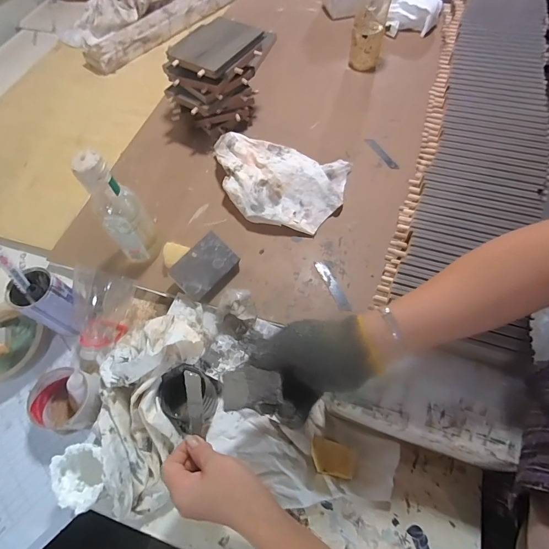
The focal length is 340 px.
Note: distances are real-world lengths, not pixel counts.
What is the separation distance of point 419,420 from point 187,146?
685 mm

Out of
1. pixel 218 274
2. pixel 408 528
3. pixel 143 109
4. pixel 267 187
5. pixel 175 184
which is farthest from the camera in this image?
pixel 143 109

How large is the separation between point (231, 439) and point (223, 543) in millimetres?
116

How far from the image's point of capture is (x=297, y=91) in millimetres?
843

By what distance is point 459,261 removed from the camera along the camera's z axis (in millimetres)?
343

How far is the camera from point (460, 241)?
1.900 feet

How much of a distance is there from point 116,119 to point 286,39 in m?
0.532

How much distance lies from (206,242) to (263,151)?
0.726ft

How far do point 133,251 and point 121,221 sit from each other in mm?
80

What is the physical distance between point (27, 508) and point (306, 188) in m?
0.629

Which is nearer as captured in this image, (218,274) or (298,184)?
(218,274)

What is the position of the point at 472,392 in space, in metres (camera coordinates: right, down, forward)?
(0.226, 0.134, 0.393)

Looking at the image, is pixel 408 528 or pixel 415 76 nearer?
pixel 408 528

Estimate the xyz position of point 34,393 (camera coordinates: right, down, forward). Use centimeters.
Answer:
(-33.4, 16.5, 47.9)

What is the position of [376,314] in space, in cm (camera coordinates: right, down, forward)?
(10.1, 4.0, 34.2)

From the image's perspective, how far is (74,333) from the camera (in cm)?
55.8

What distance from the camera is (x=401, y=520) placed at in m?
0.424

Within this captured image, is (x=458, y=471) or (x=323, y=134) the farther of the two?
(x=323, y=134)

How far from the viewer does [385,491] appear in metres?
0.420

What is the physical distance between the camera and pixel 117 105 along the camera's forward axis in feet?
2.876

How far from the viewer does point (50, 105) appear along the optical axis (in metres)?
0.881

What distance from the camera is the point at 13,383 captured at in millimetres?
533

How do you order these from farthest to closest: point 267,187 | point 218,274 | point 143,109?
point 143,109
point 267,187
point 218,274
